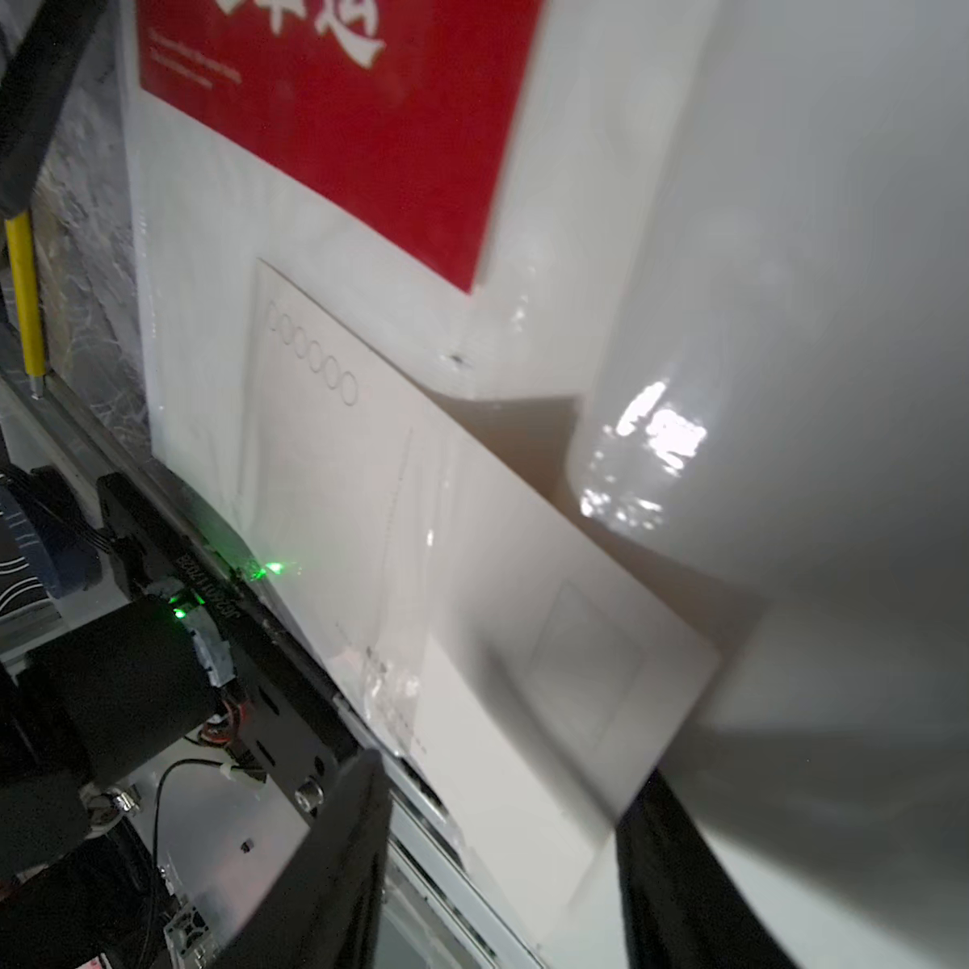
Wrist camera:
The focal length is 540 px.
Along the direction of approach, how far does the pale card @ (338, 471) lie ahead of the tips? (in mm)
62 millimeters
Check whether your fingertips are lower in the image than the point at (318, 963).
No
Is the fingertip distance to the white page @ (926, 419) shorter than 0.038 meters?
No
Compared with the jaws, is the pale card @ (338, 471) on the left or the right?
Left
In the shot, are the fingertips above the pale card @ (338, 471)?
No
